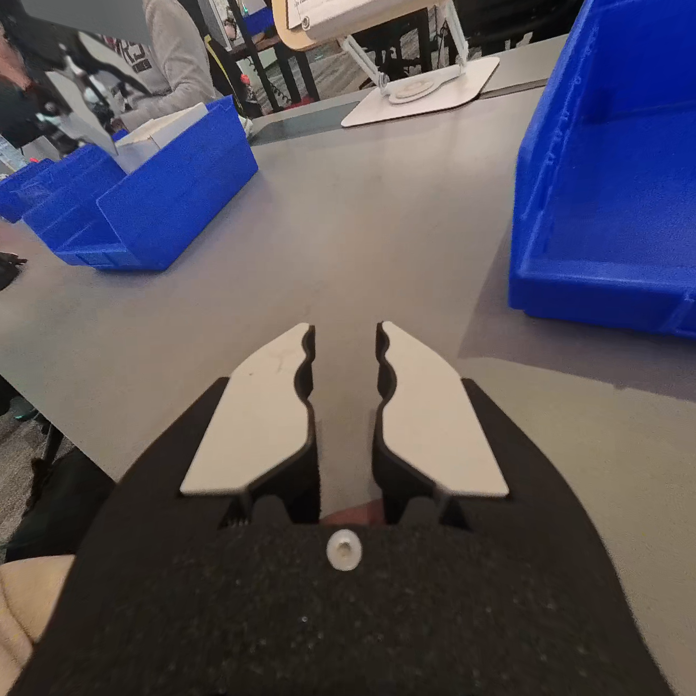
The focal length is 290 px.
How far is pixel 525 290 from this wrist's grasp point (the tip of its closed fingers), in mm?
95

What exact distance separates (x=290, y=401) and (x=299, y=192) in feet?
1.332

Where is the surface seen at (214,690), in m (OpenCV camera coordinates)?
(-0.017, 0.043, 0.036)

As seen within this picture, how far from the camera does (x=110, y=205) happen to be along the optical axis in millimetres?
328

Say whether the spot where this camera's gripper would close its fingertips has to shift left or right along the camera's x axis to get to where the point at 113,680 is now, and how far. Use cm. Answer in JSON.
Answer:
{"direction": "left", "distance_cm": 2.9}

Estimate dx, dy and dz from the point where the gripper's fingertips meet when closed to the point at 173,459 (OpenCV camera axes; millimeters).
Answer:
(-40, 36, -75)

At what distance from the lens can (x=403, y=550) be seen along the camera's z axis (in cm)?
4.9

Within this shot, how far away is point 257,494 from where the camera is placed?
0.207 ft

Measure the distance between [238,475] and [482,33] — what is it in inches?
82.84

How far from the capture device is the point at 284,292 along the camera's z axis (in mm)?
287

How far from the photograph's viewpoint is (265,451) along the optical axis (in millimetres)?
70

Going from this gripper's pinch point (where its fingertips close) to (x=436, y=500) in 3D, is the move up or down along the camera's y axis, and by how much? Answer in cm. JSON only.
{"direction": "down", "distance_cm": 4.3}

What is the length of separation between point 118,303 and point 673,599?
20.85 inches

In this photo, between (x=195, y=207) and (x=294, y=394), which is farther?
(x=195, y=207)

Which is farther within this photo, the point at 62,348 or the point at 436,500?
the point at 62,348

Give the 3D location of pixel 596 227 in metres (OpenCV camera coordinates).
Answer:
(0.177, -0.086, 0.209)

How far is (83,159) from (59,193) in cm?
47.8

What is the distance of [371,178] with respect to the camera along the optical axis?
0.367 meters

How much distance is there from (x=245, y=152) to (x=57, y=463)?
514 mm

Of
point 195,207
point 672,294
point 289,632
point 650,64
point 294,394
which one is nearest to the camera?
point 289,632

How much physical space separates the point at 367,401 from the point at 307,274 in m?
0.157

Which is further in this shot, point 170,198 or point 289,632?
point 170,198

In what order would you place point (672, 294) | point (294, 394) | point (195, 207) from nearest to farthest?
point (294, 394) < point (672, 294) < point (195, 207)

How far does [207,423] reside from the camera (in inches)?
3.02

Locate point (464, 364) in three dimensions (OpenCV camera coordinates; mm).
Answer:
(73, 10, 183)

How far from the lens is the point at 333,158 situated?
443 millimetres

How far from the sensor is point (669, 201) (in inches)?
7.93
